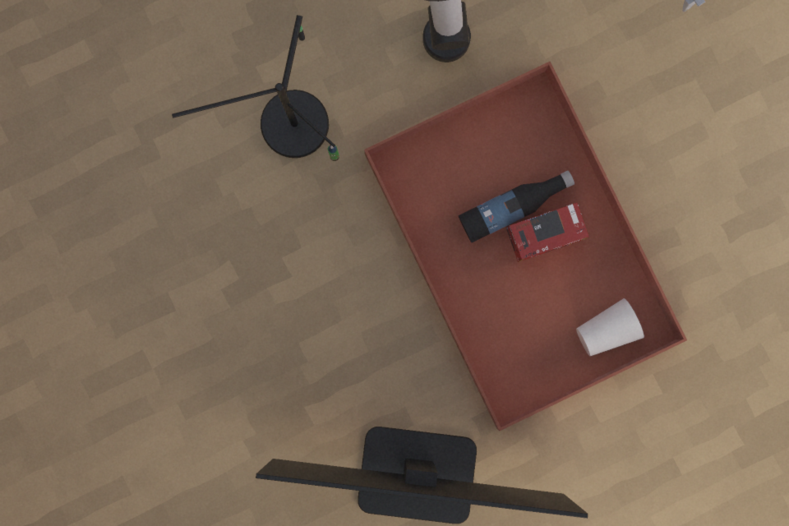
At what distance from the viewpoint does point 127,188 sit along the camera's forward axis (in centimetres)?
286.6

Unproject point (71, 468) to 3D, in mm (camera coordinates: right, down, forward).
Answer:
(-631, 401, 2832)

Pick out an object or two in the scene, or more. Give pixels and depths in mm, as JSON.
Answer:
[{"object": "cup", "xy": [611, 329], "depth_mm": 2770}, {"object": "monitor", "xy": [419, 479], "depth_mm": 2555}]

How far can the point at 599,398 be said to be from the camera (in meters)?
2.84

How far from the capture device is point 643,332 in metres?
2.78

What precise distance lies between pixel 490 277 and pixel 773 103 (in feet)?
2.17

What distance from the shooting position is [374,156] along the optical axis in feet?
9.41

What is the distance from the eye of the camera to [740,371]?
2847 millimetres

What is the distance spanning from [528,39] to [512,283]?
490mm

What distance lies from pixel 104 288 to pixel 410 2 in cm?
83.0

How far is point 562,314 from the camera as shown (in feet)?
9.35

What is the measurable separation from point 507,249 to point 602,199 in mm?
214

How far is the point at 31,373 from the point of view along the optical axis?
111.94 inches

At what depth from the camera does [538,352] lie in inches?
112.02

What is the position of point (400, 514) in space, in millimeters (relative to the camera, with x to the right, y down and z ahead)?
(12, 489, 2818)
